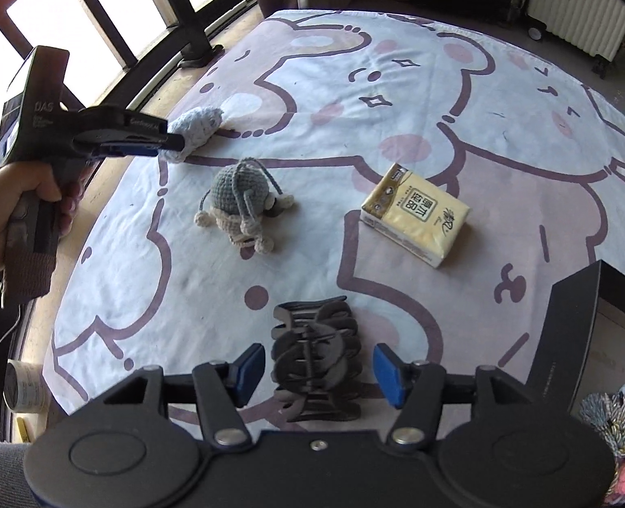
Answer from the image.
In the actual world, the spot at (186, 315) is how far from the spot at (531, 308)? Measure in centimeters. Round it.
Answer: 30 centimeters
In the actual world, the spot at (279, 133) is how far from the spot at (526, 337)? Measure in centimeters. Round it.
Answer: 31 centimeters
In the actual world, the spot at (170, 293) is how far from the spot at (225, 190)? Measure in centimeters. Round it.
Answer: 11 centimeters
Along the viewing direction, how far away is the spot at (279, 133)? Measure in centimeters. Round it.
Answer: 31 centimeters
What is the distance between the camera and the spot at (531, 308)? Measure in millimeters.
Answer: 199 millimeters
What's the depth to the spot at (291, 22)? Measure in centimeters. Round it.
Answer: 42 centimeters
